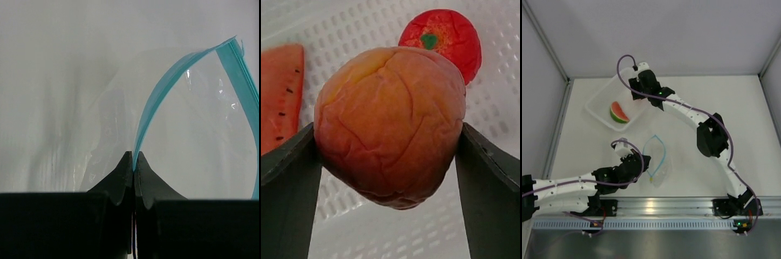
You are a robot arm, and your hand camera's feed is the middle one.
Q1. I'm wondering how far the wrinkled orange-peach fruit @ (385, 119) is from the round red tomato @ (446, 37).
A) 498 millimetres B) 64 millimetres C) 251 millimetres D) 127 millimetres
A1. D

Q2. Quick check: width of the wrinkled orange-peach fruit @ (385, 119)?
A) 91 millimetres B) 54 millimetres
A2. B

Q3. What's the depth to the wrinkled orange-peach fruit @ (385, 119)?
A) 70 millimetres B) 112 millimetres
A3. B

